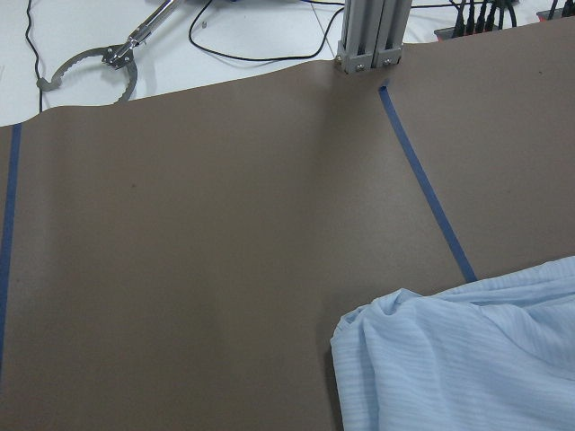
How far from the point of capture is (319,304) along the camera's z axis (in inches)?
13.85

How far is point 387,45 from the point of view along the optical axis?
0.455 meters

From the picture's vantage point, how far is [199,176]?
1.370 ft

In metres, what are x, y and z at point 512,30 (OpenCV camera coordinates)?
(0.273, -0.228, 0.506)

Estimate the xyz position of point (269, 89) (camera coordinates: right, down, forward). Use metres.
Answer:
(-0.021, -0.145, 0.470)

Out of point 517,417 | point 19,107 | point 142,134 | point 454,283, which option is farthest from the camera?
point 19,107

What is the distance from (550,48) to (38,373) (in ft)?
2.044

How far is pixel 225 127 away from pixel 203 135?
0.025 metres

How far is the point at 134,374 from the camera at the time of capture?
32.8 cm

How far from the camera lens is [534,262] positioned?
14.37 inches

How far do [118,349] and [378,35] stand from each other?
392 mm

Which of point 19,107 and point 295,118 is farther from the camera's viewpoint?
point 19,107

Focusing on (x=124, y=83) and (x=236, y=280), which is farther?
(x=124, y=83)

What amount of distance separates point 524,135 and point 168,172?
1.204ft

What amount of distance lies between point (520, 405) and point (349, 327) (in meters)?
0.136

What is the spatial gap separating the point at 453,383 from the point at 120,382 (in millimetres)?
256

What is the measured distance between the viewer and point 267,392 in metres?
0.319

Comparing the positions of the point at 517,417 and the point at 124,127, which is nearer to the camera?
the point at 517,417

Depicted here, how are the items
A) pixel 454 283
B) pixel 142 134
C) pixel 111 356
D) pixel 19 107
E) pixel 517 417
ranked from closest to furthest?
pixel 517 417 < pixel 111 356 < pixel 454 283 < pixel 142 134 < pixel 19 107

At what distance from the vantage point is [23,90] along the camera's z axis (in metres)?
0.628

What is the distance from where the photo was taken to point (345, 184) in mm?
408

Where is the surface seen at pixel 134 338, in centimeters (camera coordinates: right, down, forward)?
(-12.6, 9.9, 34.2)

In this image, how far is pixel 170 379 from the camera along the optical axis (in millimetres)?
326
